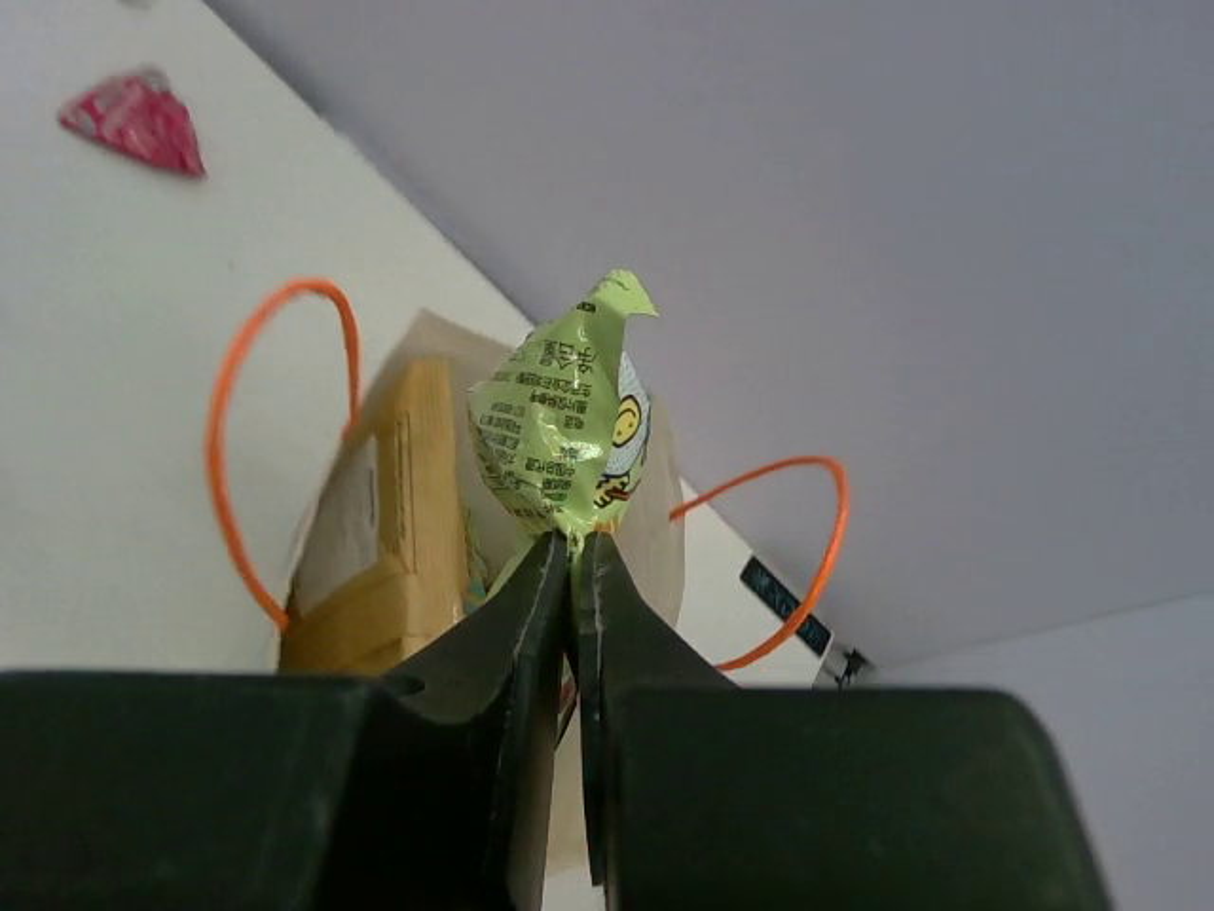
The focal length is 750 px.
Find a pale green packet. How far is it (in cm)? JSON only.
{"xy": [558, 422], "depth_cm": 13.8}
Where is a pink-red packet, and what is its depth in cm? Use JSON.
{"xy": [128, 112], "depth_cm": 54.3}
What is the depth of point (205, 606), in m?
0.462
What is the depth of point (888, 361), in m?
0.519
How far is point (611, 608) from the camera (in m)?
0.101
